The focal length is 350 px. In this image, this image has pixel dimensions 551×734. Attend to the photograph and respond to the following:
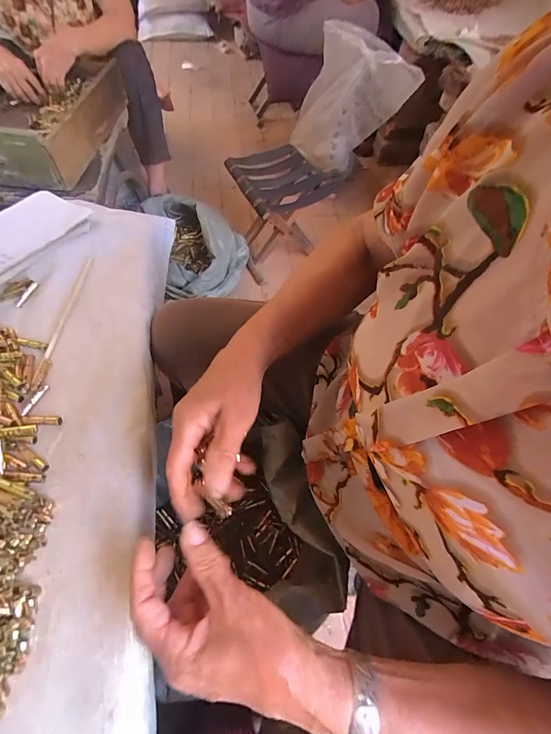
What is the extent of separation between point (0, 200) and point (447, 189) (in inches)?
38.04

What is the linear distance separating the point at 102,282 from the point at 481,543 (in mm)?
494

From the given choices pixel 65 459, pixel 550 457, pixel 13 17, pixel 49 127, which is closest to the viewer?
pixel 550 457

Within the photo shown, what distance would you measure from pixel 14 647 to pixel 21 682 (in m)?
0.03

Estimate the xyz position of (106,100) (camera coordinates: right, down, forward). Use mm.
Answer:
(-451, -709, 930)

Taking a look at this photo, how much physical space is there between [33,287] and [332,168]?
126.7 centimetres

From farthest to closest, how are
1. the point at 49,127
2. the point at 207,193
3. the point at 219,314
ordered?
the point at 207,193 → the point at 49,127 → the point at 219,314

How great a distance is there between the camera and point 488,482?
189mm

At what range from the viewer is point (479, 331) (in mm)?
196

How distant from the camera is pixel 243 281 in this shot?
122.2 cm

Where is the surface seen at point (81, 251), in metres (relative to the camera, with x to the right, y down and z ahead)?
(-0.272, -0.161, 0.489)

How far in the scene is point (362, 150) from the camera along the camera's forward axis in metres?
1.49

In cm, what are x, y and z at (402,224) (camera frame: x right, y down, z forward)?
(10.5, -11.7, 28.8)

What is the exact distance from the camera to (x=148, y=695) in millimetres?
279

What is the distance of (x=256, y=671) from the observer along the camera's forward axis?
0.703 ft

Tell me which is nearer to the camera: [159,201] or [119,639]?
[119,639]

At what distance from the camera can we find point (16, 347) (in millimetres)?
419

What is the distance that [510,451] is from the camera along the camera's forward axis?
0.18 m

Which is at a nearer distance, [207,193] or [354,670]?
[354,670]

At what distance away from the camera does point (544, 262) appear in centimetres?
17.1

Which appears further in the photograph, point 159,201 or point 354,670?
point 159,201

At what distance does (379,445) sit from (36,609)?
0.31m

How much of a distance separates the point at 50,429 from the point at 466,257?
0.41 metres
